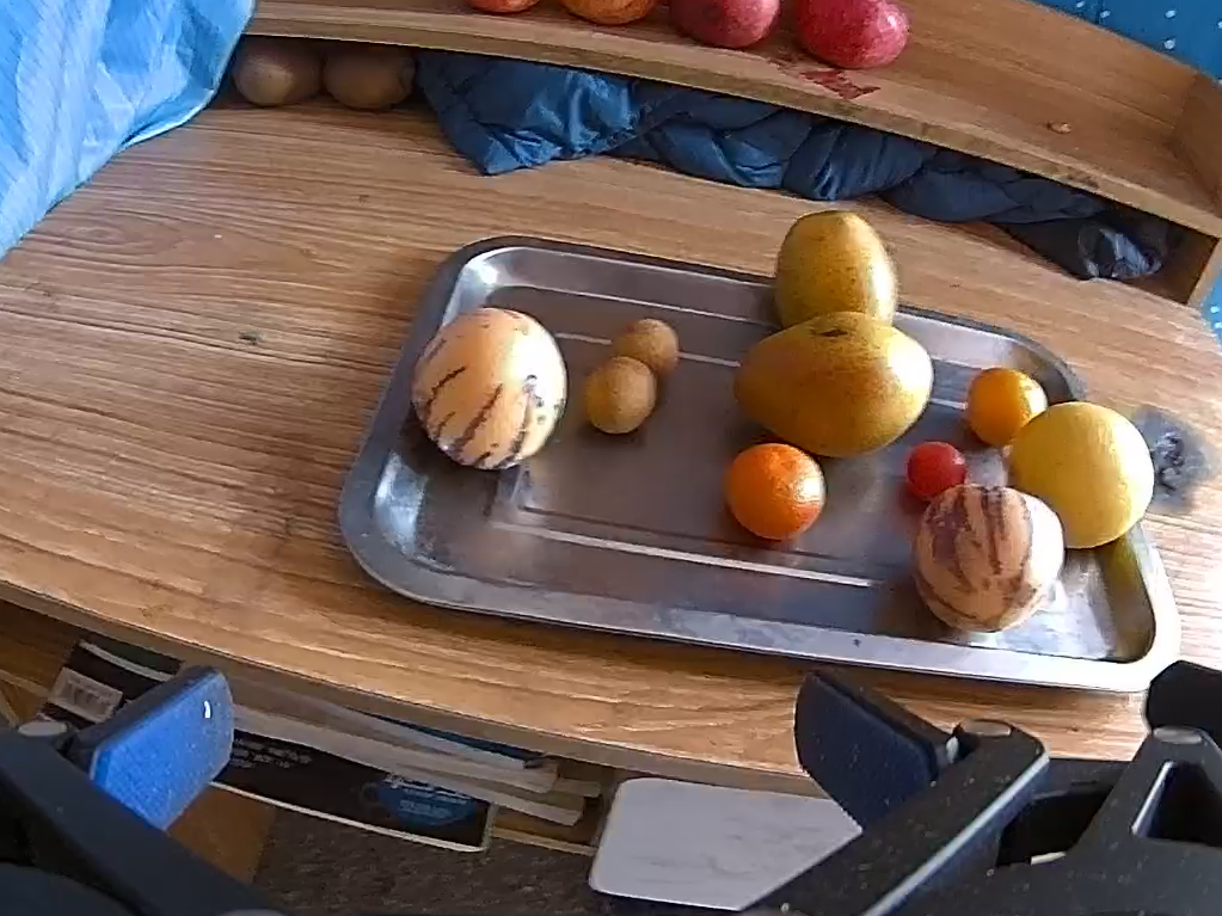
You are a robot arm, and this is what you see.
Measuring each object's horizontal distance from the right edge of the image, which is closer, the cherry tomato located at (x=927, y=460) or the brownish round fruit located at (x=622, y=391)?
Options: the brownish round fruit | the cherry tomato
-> the cherry tomato
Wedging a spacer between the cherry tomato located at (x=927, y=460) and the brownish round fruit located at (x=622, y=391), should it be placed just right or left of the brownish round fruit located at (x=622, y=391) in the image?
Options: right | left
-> right
